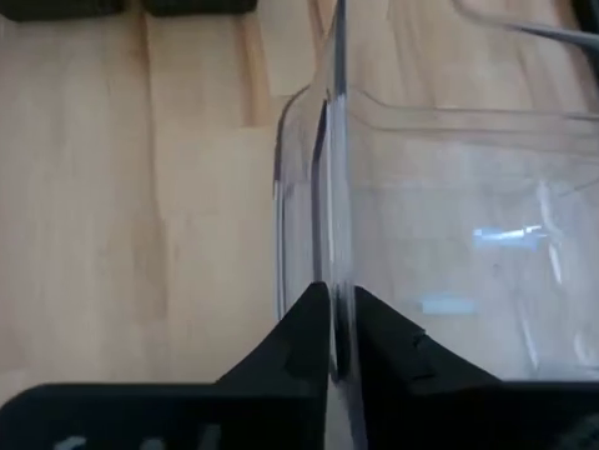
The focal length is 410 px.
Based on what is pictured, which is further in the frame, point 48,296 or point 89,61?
point 89,61

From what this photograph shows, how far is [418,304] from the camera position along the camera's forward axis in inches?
11.68

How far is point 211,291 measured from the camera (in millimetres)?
287

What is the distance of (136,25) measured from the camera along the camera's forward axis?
33.2 cm

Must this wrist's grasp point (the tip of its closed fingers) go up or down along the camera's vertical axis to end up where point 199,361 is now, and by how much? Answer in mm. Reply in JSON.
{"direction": "down", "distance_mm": 74}

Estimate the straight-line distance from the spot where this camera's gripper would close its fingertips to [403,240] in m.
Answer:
0.212

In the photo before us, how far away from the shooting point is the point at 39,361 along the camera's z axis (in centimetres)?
26.3

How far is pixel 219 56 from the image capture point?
1.094ft

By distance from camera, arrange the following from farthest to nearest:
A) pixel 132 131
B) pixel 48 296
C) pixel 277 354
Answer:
pixel 132 131, pixel 48 296, pixel 277 354

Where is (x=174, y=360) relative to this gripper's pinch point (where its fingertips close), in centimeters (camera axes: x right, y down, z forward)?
(-9.6, 7.3, 16.4)

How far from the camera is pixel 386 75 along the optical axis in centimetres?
34.8

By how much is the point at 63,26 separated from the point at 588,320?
47.7 cm

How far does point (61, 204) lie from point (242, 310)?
15.2 cm

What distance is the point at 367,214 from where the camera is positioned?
31.2cm

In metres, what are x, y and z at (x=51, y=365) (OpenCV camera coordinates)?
(-0.164, 0.093, 0.264)

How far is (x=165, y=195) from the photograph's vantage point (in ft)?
0.984

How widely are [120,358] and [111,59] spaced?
231 millimetres

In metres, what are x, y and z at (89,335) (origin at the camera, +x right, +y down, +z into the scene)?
(-0.142, 0.075, 0.271)

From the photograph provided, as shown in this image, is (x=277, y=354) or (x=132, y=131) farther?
(x=132, y=131)

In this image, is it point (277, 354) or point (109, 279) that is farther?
point (109, 279)

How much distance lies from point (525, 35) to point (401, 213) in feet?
0.736

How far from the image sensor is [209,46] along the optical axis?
33.5 cm

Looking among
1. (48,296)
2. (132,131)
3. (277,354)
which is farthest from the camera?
(132,131)

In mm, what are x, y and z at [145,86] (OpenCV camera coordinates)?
(-122, -110, 319)

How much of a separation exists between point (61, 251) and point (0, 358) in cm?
7.7

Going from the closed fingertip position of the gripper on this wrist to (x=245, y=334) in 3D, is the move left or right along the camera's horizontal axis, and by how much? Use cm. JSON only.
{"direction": "left", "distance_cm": 4.9}

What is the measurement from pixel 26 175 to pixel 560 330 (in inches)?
16.34
